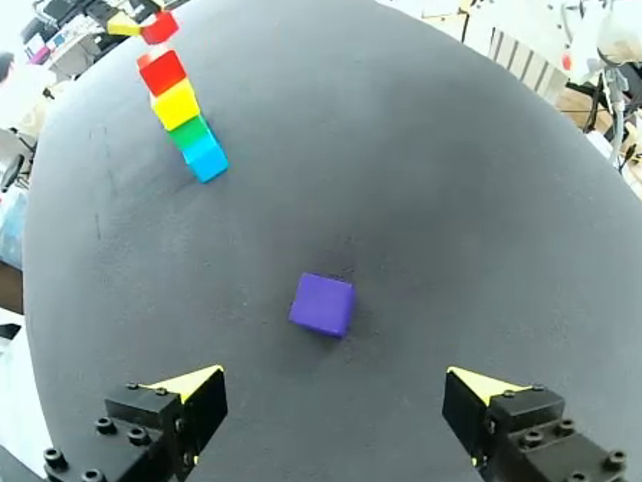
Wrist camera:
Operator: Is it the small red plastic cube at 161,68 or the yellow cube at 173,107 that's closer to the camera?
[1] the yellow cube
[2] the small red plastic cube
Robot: [2]
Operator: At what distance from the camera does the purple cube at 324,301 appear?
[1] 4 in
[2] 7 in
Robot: [2]
